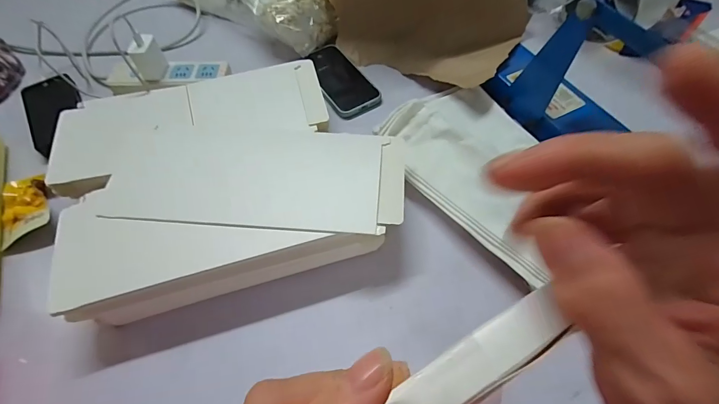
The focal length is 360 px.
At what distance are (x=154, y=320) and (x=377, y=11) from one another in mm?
610

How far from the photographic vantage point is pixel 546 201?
131 millimetres

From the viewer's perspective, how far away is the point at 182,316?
42.5 cm

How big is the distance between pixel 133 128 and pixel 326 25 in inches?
14.08

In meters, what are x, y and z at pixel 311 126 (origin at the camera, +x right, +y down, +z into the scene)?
(-0.061, -0.097, 0.463)

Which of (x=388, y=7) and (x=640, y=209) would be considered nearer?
(x=640, y=209)

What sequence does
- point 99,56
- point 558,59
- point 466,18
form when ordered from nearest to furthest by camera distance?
point 558,59 → point 466,18 → point 99,56

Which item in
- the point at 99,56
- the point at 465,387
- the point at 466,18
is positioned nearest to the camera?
the point at 465,387

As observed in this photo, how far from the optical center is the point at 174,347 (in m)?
0.413

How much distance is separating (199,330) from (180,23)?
0.568 m

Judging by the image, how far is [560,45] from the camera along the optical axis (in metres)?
0.428

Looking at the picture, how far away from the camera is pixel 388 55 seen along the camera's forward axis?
0.636 meters

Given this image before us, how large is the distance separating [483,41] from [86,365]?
695 millimetres

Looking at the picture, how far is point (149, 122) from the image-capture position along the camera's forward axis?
46.6 centimetres

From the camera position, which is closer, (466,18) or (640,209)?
(640,209)

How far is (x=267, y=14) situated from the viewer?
0.585 meters

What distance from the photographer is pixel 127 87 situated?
0.586 metres

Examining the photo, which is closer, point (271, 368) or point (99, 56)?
point (271, 368)

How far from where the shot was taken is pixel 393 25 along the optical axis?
0.661m

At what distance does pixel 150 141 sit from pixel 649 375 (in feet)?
1.654

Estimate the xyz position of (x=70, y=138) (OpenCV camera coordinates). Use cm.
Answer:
(-35.6, -7.8, 44.7)

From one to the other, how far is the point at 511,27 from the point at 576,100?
0.536ft

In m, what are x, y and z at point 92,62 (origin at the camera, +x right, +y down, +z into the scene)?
(-0.479, -0.251, 0.650)
